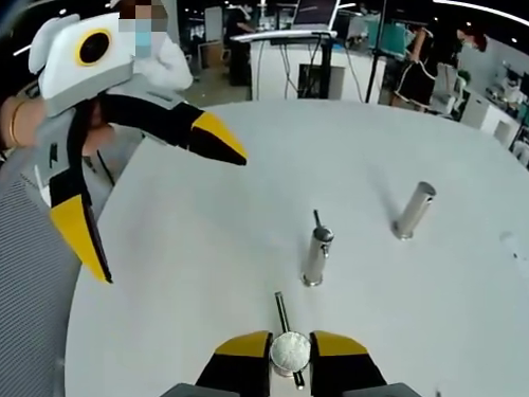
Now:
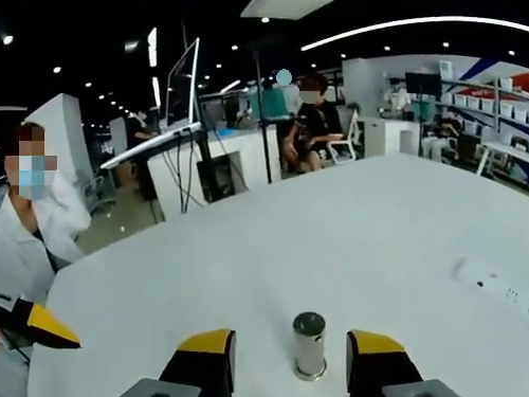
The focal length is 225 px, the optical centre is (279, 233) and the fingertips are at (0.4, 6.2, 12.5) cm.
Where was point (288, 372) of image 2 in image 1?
[387, 228]
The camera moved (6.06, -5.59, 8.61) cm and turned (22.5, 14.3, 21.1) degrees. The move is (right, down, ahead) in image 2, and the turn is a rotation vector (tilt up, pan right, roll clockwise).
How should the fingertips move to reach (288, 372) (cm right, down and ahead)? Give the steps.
In image 1: (387, 228)
Lens distortion: too large to triangulate
Depth by eye ≈ 15.5 cm
Right of the camera ≈ 0.7 cm
Down from the camera ≈ 11.1 cm
Offset = (right, down, depth) - fingertips = (0.7, 11.1, 15.5) - (0.4, 6.2, 12.5) = (0.3, 4.9, 3.0) cm
Between the fingers? no
